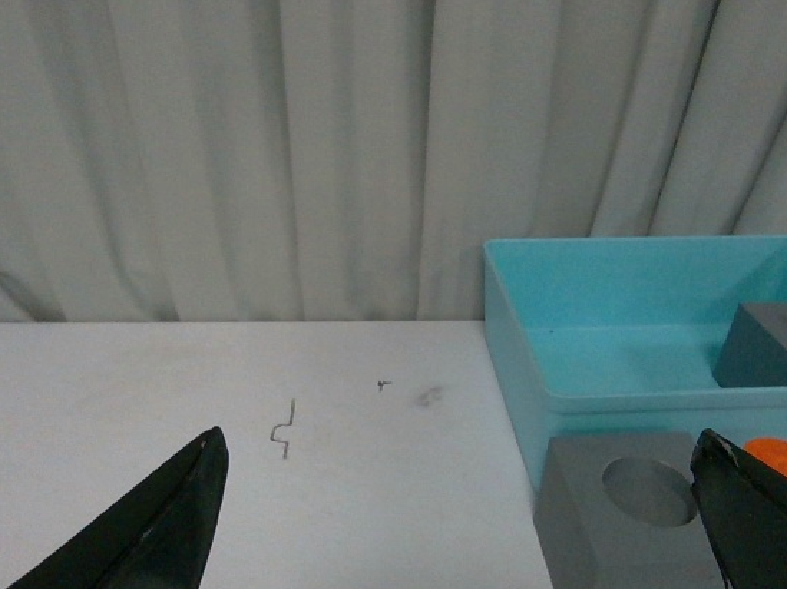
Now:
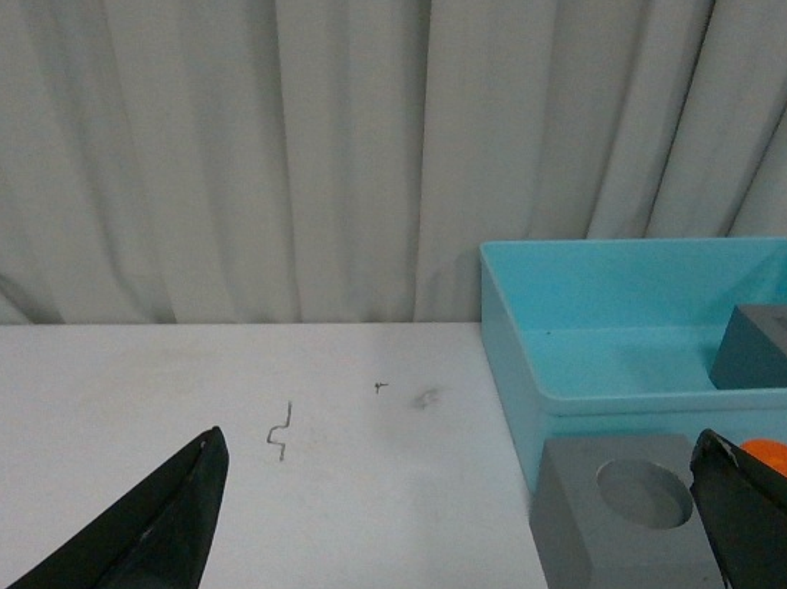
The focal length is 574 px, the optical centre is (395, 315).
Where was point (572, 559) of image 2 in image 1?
[577, 557]
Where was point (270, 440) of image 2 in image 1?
[273, 438]
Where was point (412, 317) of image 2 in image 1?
[415, 315]
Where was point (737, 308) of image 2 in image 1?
[741, 307]
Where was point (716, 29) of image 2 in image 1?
[720, 26]
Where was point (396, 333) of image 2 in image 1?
[399, 331]
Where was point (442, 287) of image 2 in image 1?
[445, 285]
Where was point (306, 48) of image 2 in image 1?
[309, 45]
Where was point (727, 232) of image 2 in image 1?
[731, 231]
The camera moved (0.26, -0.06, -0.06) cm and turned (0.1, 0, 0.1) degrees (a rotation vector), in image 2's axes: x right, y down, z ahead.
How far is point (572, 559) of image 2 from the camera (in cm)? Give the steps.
Same point in image 1: (577, 557)
Lens distortion: small
Corrected for the turn = (577, 557) rotated by (-0.1, 0, -0.1) degrees = (578, 558)
Parallax in x = 578 − 572 = 6 px, too small to triangulate
Estimated depth ≈ 31.0 cm
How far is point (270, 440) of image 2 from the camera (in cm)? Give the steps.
Same point in image 1: (273, 438)
Lens distortion: small
Corrected for the turn = (273, 438) rotated by (-0.1, 0, -0.1) degrees = (273, 439)
Parallax in x = 273 − 270 = 3 px, too small to triangulate
Estimated depth ≈ 47.0 cm
